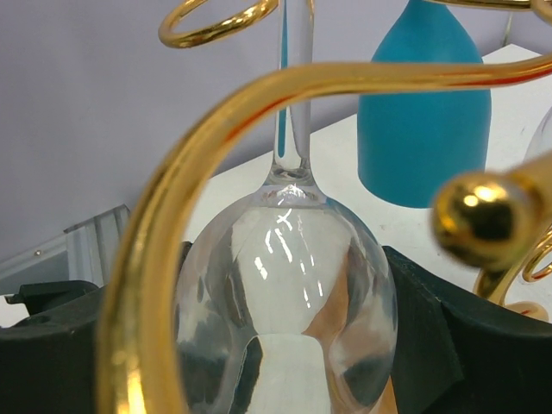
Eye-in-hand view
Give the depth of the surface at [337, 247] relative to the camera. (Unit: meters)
0.099 m
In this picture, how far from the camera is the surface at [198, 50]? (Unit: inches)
18.6 in
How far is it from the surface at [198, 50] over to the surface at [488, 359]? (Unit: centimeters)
48.4 cm
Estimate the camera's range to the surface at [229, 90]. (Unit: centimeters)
52.1 cm
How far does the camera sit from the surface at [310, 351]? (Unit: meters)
0.089 m
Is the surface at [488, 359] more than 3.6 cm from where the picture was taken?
yes
